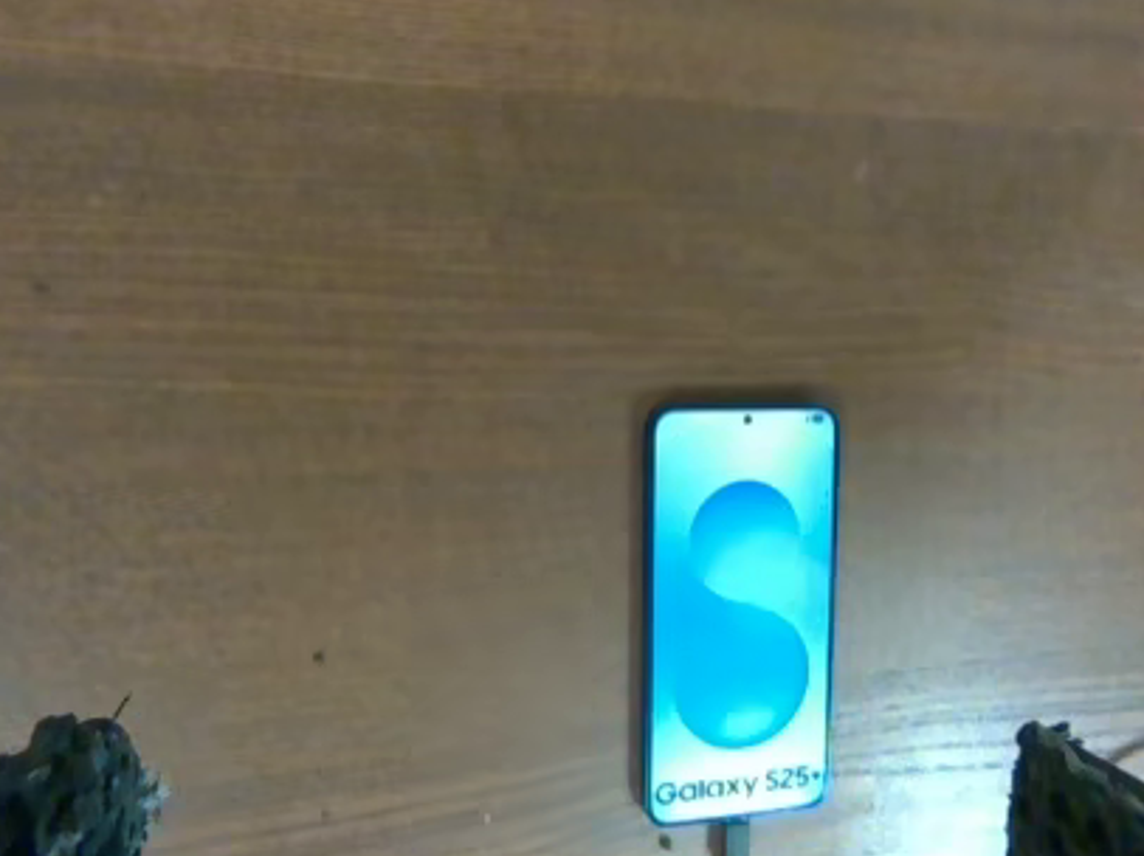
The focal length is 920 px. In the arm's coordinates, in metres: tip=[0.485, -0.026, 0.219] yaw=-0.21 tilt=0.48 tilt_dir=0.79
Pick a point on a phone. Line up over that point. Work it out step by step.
Phone: pixel (739, 457)
Where the gripper would land: (408, 519)
Error right in the picture ≈ 0.119 m
Error up in the picture ≈ 0.021 m
Picture right, in the arm's axes = (cos(yaw), sin(yaw)) = (cos(-0.21), sin(-0.21)) = (0.978, -0.208)
Picture up, in the arm's axes = (-sin(yaw), cos(yaw)) = (0.208, 0.978)
Move = error right × picture right + error up × picture up = 0.119 × (0.978, -0.208) + 0.021 × (0.208, 0.978) = (0.121, -0.004) m
New position = tip + move = (0.485, -0.026) + (0.121, -0.004) = (0.606, -0.030) m
Distance to move = √(0.121² + (-0.004)²) = 0.121 m
Already lined up (within 0.02 m)? 0.121 ≥ 0.02, so no
